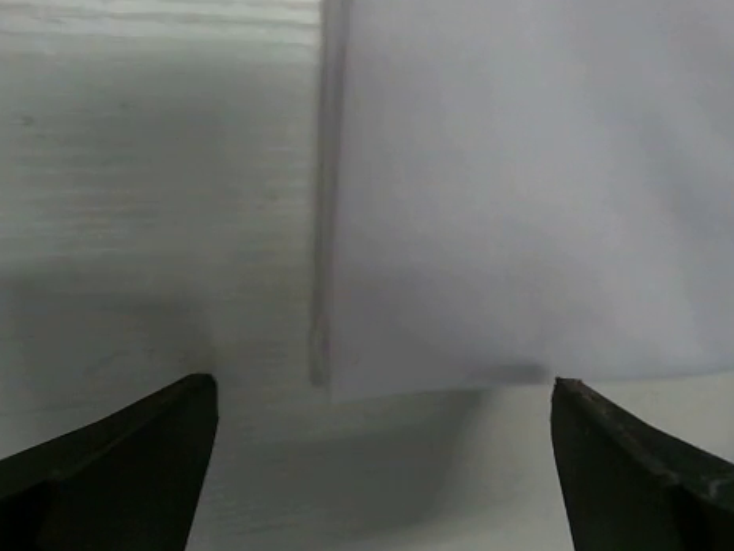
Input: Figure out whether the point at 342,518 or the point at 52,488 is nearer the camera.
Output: point at 52,488
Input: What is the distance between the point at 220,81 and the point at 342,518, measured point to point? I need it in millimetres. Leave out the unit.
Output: 121
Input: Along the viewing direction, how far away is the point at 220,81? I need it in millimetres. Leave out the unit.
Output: 133
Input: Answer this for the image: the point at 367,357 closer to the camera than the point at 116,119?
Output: no
